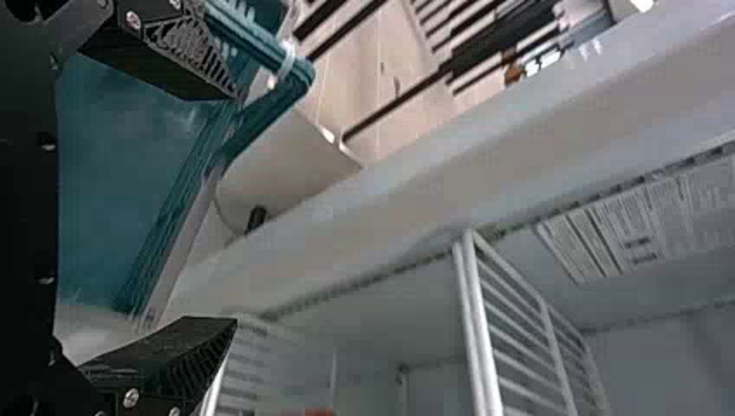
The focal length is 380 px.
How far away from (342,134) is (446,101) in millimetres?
1489

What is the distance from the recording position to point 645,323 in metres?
0.456

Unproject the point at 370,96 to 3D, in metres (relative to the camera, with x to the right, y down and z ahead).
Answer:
(-0.014, -0.465, 1.587)

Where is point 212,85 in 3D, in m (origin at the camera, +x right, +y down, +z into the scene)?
(-0.067, -0.050, 0.156)

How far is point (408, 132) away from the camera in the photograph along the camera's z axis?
5.771 feet

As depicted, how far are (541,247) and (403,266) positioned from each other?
12.3 cm

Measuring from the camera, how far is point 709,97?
205 millimetres

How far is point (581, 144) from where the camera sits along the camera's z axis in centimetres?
23.3

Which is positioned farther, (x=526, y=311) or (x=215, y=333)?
(x=526, y=311)

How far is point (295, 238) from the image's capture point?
326 mm

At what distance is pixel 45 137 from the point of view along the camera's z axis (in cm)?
7.7

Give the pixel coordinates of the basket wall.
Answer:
(120, 191)

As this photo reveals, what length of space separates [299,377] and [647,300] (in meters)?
0.433

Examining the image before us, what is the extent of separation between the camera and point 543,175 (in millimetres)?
255

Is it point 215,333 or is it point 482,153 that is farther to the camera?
point 482,153

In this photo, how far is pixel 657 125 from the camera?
221 millimetres

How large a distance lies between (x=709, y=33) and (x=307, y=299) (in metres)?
0.378

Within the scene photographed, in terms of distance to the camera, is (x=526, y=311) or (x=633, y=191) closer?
(x=633, y=191)
